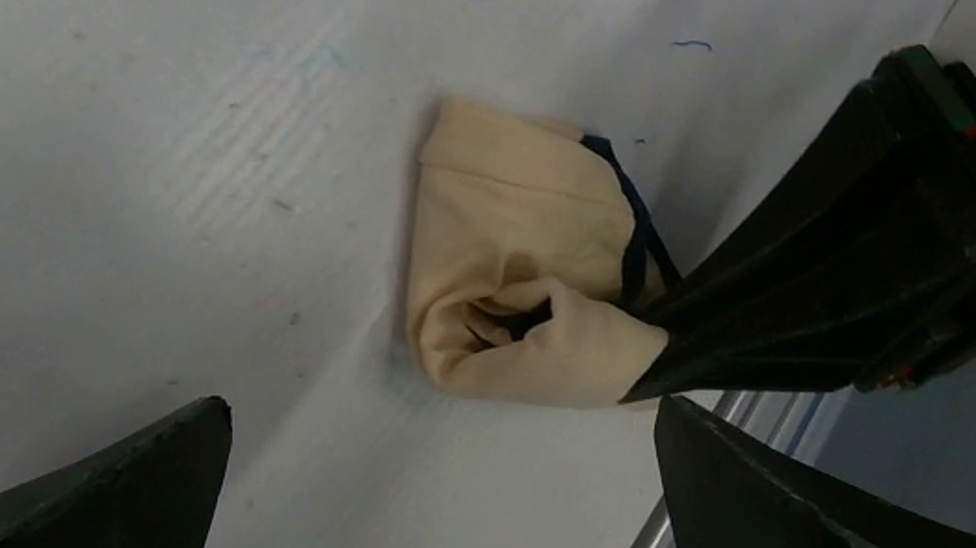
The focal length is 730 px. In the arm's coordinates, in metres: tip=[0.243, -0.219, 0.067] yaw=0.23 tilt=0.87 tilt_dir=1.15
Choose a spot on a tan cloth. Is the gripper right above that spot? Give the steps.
Tan cloth: pixel (523, 216)
Where the gripper would land: (322, 342)
Gap right in the image ≈ 0.057 m
Gap up in the image ≈ 0.032 m
Image right, in the arm's axes = (cos(yaw), sin(yaw)) = (cos(0.23), sin(0.23)) = (0.974, 0.228)
Image up, in the arm's axes = (-sin(yaw), cos(yaw)) = (-0.228, 0.974)
Move = gap right × image right + gap up × image up = 0.057 × (0.974, 0.228) + 0.032 × (-0.228, 0.974) = (0.048, 0.044) m
New position = tip + move = (0.243, -0.219) + (0.048, 0.044) = (0.291, -0.175) m
Length of the move = √(0.048² + 0.044²) = 0.065 m
Lined up (within 0.02 m)? 0.065 ≥ 0.02, so no
